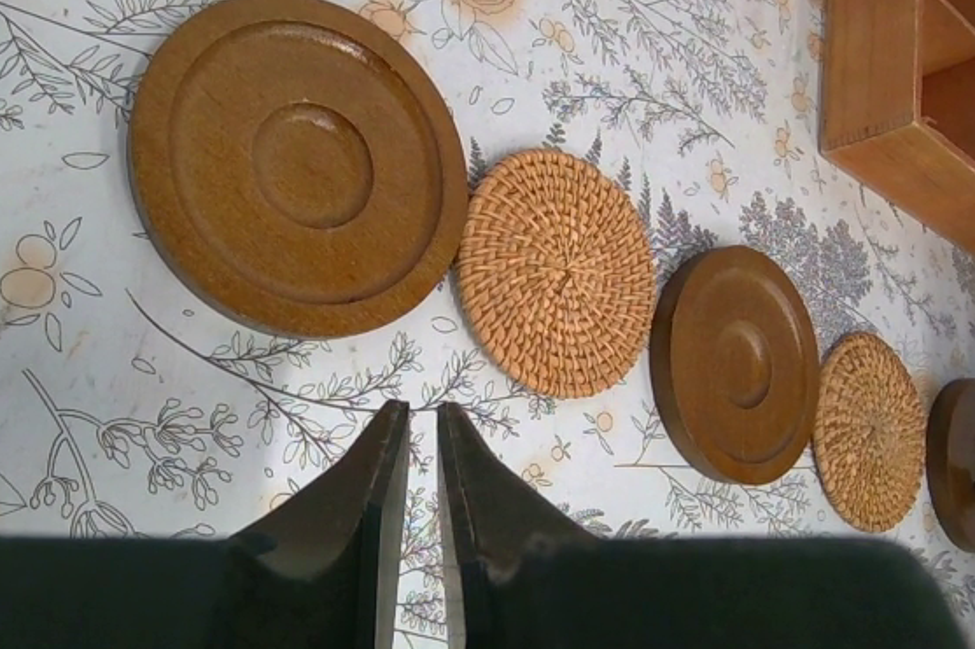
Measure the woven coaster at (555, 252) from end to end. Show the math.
True size ≈ 9.6 cm
Edge pixels: (556, 151), (556, 396)
Apparent size = 396 − 151 = 245 px
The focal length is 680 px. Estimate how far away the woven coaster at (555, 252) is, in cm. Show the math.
Distance = focal length × true size / apparent size = 680 × 9.6 / 245 = 26.6 cm
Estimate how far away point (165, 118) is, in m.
0.189
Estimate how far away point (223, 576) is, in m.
0.034
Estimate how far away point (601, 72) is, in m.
0.295
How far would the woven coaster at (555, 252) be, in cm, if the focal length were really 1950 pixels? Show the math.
Distance = focal length × true size / apparent size = 1950 × 9.6 / 245 = 76.4 cm
